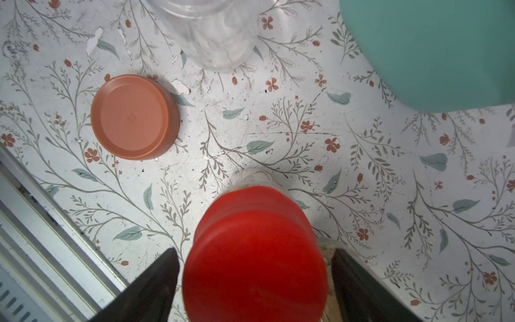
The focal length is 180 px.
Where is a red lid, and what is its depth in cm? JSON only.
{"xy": [251, 250], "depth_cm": 7.5}
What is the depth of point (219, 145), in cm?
20.5
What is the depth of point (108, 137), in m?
0.185
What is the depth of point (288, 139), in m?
0.206
